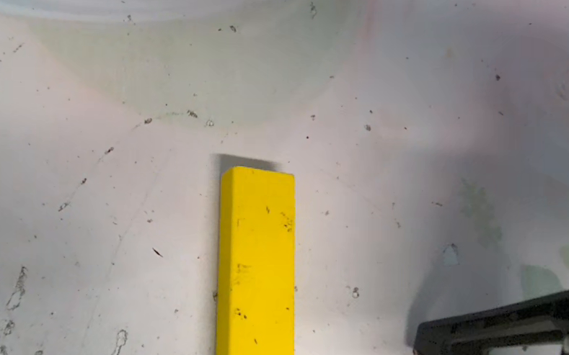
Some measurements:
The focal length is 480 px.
the surface at (19, 324) vs the surface at (330, 251) nearer ... The surface at (19, 324)
the surface at (425, 251) depth estimate ... 26.2 centimeters
the surface at (349, 79) depth value ... 26.5 centimeters
the surface at (309, 135) camera depth ... 24.6 centimeters
